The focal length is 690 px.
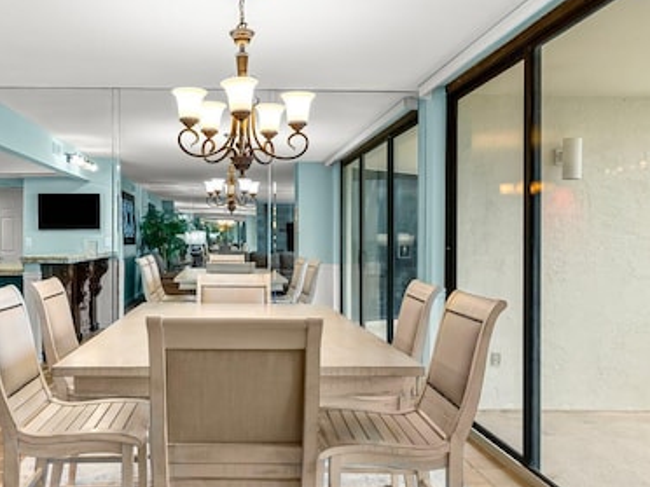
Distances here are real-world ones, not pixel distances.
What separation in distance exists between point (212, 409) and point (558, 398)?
237cm

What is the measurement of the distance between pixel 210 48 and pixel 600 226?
2.24 metres

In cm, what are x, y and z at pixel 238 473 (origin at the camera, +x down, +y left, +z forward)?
(61, 23, 180)

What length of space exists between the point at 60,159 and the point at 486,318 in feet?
15.0

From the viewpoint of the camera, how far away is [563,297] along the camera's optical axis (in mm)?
3641

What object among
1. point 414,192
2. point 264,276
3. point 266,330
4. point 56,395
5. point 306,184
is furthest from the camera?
point 306,184

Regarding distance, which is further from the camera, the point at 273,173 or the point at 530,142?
the point at 273,173

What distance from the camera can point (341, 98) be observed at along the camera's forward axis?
5.16 m

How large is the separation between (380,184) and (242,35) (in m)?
4.22

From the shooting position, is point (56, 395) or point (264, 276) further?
point (264, 276)

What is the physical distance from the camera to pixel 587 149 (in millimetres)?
3662

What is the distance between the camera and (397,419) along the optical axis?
2.35m

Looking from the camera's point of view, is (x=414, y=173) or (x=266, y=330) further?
(x=414, y=173)

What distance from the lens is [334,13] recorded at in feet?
10.8

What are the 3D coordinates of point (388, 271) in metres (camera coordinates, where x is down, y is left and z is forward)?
(0.27, -0.60, 6.77)

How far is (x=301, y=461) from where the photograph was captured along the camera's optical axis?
1.81m

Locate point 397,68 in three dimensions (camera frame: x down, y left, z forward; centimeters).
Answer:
(-110, -45, 443)

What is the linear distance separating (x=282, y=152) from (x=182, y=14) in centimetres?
427

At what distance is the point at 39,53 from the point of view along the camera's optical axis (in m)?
3.83

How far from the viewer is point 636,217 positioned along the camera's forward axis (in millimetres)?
3349

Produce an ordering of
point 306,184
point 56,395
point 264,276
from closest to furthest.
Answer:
point 56,395 → point 264,276 → point 306,184

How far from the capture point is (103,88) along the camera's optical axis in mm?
4659

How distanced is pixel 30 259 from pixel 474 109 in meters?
3.47
